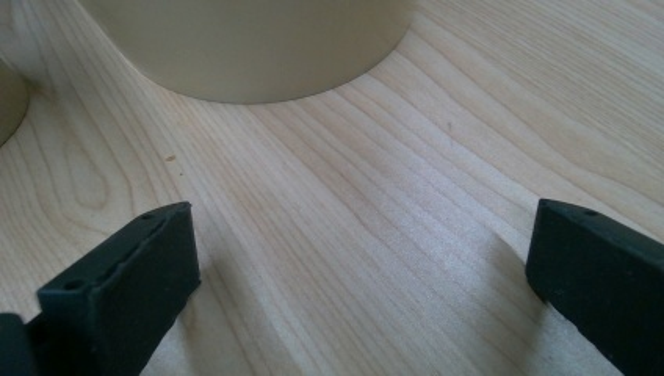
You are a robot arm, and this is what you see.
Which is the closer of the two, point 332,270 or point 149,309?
Point 149,309.

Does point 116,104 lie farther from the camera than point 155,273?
Yes.

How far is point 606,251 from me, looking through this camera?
2.5 inches.

